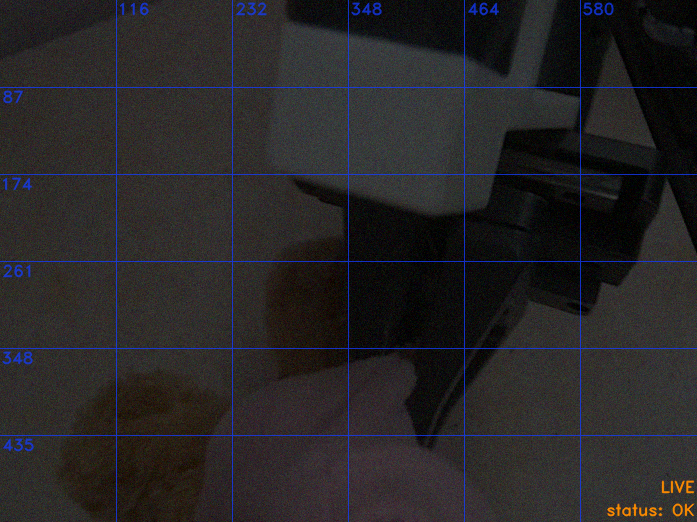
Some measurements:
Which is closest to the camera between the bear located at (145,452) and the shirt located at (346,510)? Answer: shirt
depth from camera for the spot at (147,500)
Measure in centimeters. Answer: 21.7
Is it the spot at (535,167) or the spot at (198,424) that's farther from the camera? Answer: spot at (198,424)
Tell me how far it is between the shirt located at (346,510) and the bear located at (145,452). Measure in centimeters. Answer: 15.5
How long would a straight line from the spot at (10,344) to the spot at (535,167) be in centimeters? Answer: 43.9
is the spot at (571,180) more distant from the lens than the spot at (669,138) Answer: No
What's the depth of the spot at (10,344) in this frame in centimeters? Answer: 46.9
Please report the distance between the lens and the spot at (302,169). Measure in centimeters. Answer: 9.4
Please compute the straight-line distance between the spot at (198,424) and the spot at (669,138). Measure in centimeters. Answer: 31.7
